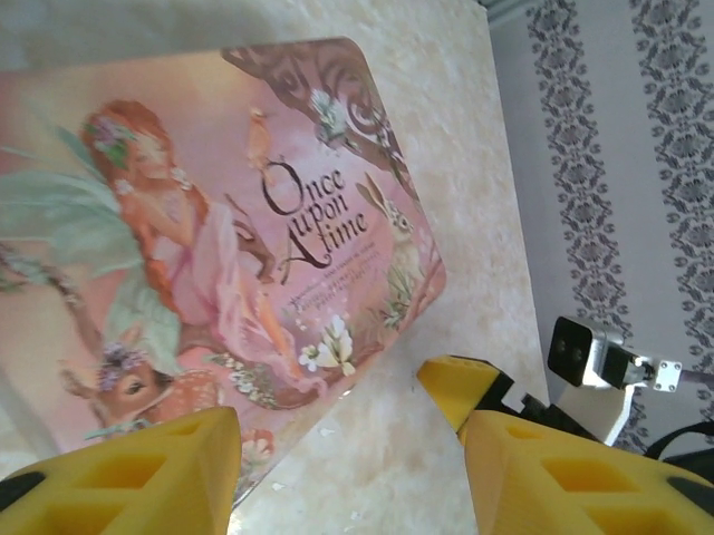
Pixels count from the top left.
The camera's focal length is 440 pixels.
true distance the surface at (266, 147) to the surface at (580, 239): 59.5 cm.
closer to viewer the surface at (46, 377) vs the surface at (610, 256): The surface at (46, 377).
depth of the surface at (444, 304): 47.1 cm.
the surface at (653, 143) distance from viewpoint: 59.1 cm.
